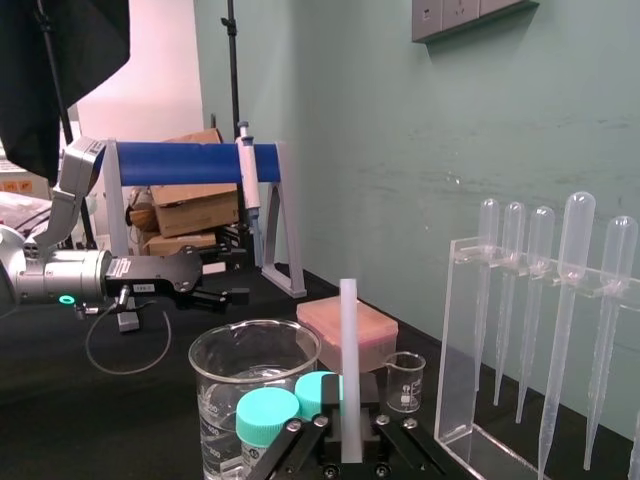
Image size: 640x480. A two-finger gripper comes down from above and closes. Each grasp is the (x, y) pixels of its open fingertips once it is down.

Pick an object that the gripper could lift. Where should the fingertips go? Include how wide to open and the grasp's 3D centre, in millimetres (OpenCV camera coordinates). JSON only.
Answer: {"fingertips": [[373, 382], [433, 389]], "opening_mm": 61, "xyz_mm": [82, 144, 404]}

